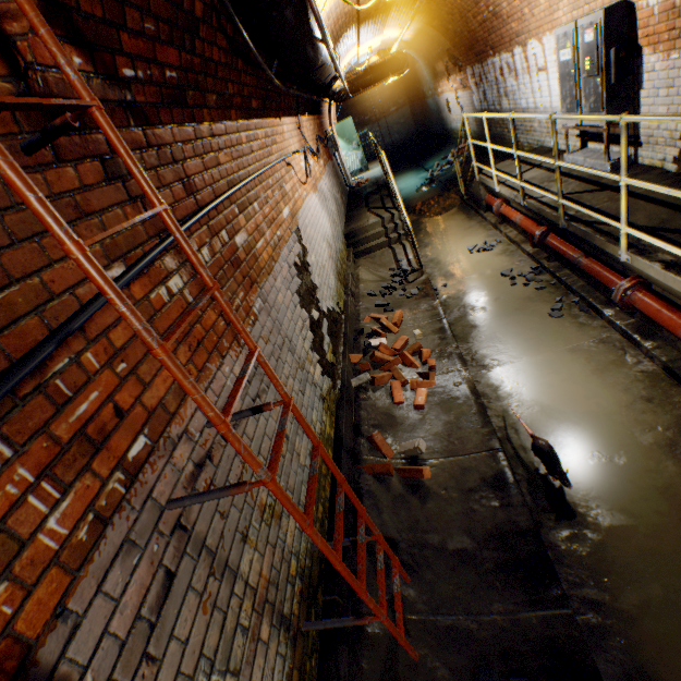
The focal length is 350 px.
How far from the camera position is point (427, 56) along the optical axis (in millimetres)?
12967

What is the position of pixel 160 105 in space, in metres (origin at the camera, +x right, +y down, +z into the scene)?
(-0.96, -1.26, 1.84)

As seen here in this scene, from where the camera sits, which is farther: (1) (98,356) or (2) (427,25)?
(2) (427,25)

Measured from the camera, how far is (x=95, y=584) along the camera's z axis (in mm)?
1056

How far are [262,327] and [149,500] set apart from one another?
152 centimetres

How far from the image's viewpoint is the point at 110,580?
1.10 meters

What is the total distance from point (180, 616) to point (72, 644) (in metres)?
0.41

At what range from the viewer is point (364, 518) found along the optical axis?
204cm

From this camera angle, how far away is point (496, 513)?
283 centimetres

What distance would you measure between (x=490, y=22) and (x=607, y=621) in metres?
10.0

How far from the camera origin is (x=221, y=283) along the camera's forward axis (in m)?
2.25

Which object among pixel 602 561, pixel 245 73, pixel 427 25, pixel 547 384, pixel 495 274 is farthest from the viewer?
pixel 427 25

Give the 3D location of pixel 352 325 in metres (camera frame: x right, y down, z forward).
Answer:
(0.19, -0.24, 5.40)

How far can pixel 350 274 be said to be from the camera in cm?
677

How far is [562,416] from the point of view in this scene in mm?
3422

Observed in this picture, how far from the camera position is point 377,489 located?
123 inches

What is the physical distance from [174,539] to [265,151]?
12.5ft

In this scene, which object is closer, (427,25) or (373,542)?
(373,542)

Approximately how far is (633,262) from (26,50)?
4462mm

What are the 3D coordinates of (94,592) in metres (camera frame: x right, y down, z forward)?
(-0.74, 0.76, 1.05)

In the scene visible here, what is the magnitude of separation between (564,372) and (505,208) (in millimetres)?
4257

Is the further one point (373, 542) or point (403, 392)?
point (403, 392)

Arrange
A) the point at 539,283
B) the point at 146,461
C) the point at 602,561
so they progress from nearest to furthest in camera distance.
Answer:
the point at 146,461 → the point at 602,561 → the point at 539,283
